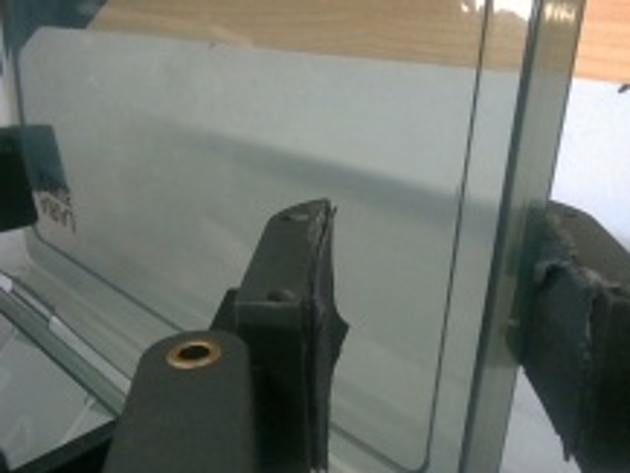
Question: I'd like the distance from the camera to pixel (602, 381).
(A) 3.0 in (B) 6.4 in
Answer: (A) 3.0 in

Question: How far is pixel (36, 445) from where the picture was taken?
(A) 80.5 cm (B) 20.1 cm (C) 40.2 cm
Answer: (B) 20.1 cm

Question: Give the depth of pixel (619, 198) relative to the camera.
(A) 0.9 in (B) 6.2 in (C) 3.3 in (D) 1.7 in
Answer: (B) 6.2 in

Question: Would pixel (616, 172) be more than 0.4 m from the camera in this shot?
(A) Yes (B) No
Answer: (B) No

